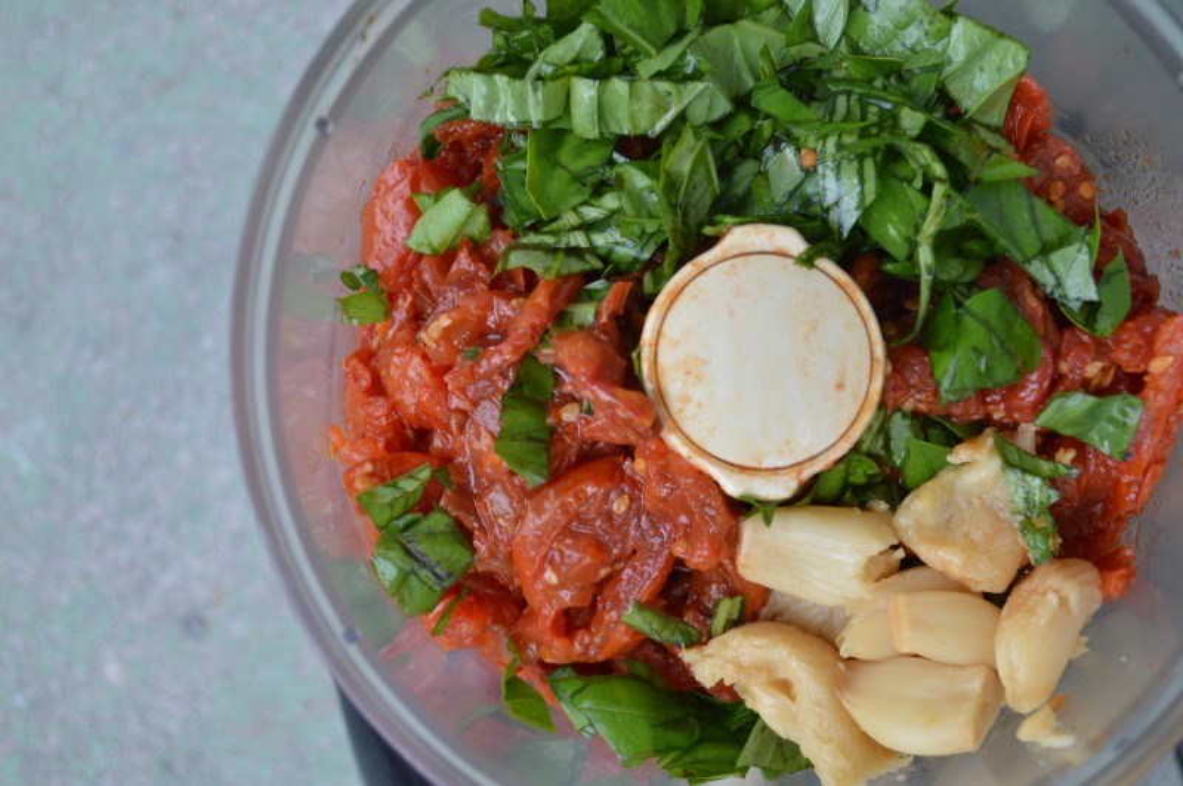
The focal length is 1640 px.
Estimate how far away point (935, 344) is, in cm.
22.6
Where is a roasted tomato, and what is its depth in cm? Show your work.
Location: (586, 564)
Edge pixels: (562, 662), (612, 458)
Size in the image = √((612 - 562)² + (662 - 458)²) = 210 px
Real size ≈ 3.0 cm
Distance = focal length × real size / size in the image = 1640 × 3.0 / 210 = 23.4 cm
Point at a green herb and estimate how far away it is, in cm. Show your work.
Location: (1032, 498)
Edge pixels: (998, 434), (1047, 560)
Size in the image = √((1047 - 998)² + (560 - 434)²) = 135 px
Real size ≈ 1.8 cm
Distance = focal length × real size / size in the image = 1640 × 1.8 / 135 = 21.9 cm
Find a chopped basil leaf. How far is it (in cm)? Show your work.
Location: (627, 714)
Edge pixels: (547, 680), (697, 740)
Size in the image = √((697 - 547)² + (740 - 680)²) = 162 px
Real size ≈ 2.3 cm
Distance = focal length × real size / size in the image = 1640 × 2.3 / 162 = 23.3 cm
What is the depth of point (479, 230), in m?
0.24
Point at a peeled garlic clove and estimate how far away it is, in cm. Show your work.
Location: (922, 703)
Edge pixels: (839, 693), (997, 714)
Size in the image = √((997 - 839)² + (714 - 693)²) = 159 px
Real size ≈ 2.2 cm
Distance = focal length × real size / size in the image = 1640 × 2.2 / 159 = 22.7 cm
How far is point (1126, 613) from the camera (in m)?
0.23
